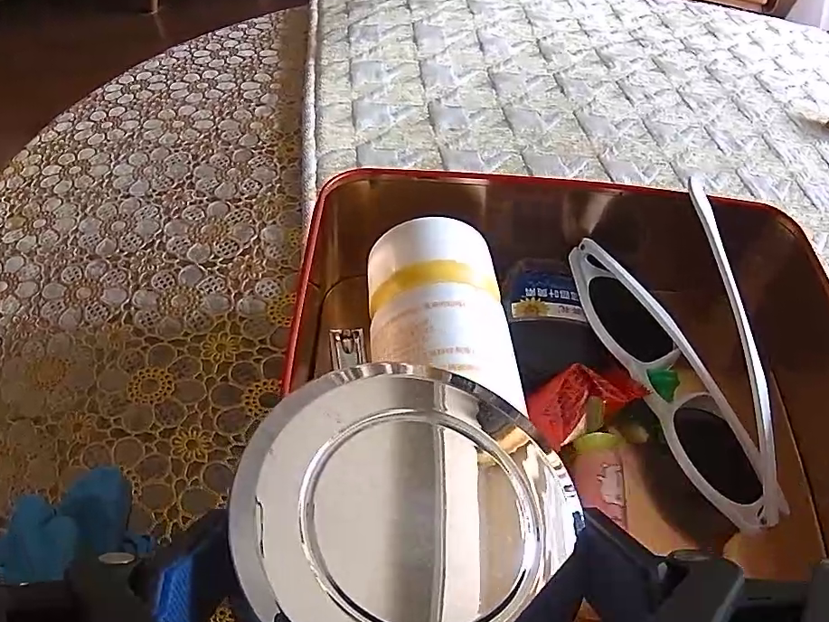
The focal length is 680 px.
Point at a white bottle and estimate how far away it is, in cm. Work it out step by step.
Position in the image: (435, 301)
Edges: (369, 339), (503, 308)
Size in pixels = √((503 − 369)² + (339 − 308)²) = 138 px
True size ≈ 4.5 cm
Depth = focal length × true size ÷ size in pixels = 680 × 4.5 ÷ 138 = 22.2 cm
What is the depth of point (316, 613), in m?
0.113
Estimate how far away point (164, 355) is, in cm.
26.4
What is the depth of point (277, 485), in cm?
12.5
